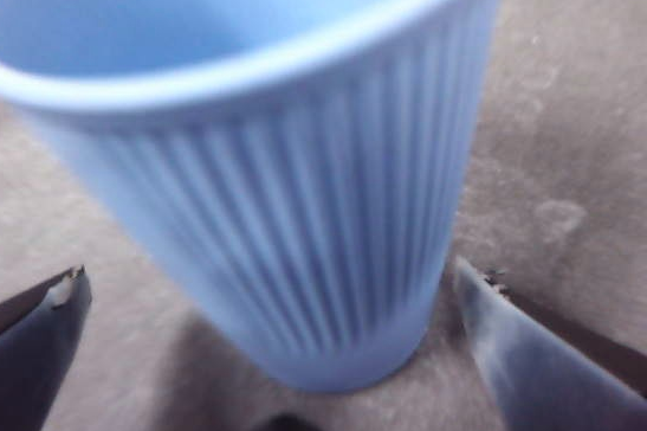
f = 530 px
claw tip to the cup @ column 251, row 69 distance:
0.091m.
